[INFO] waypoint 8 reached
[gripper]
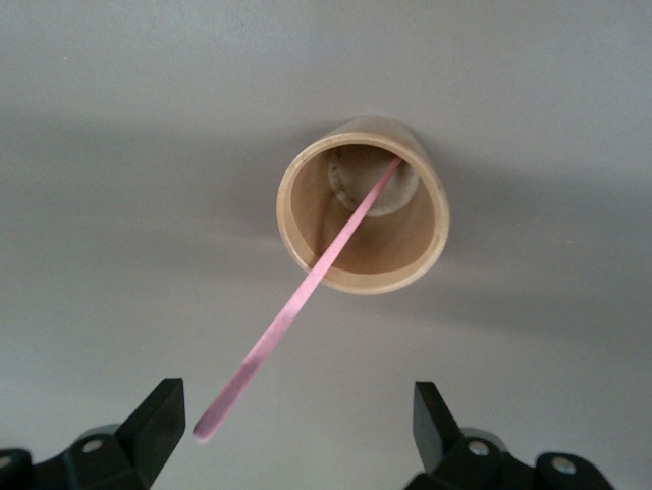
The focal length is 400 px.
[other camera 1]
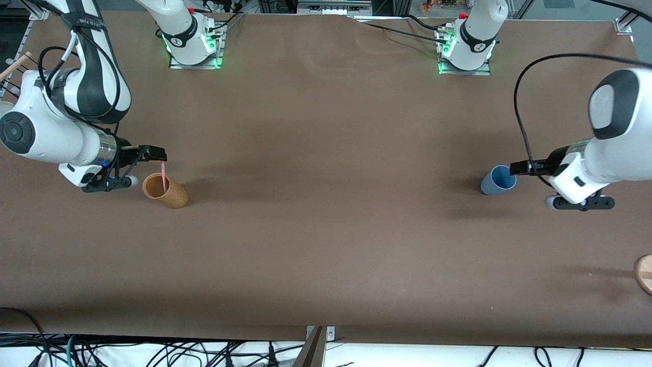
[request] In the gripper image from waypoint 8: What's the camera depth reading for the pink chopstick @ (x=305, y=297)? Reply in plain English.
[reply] About 17.4 cm from the camera.
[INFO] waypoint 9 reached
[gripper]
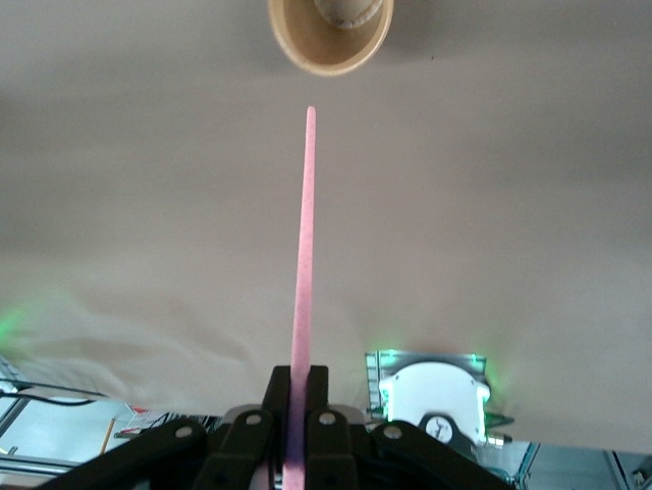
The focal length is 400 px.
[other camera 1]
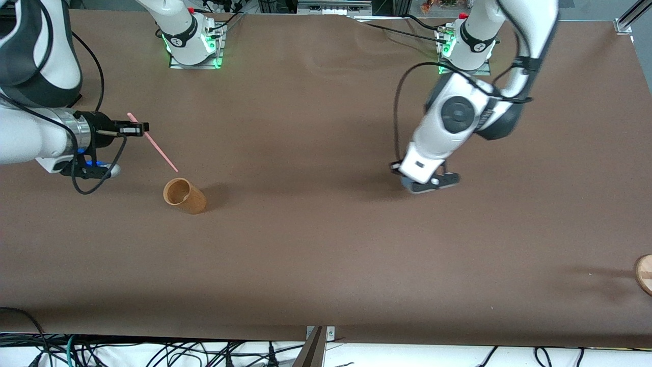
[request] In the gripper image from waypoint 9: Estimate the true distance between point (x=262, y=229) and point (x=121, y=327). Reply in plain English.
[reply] About 39.9 cm apart.
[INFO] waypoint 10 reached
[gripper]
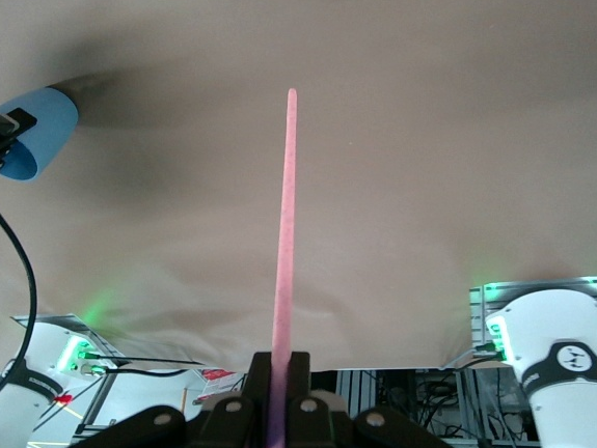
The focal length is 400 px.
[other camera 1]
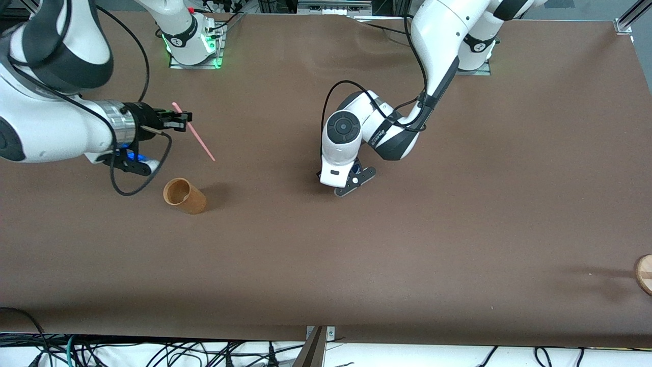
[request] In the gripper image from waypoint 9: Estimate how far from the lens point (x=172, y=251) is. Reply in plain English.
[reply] Its depth is about 58.6 cm.
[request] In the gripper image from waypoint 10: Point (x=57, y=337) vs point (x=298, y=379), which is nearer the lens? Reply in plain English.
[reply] Point (x=298, y=379), I think.
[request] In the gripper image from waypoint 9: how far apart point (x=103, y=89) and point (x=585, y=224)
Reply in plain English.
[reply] Roughly 57.6 cm.
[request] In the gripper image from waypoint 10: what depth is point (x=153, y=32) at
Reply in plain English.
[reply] It's about 43.3 cm away.
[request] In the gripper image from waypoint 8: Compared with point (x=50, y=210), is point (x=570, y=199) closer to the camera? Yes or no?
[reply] Yes
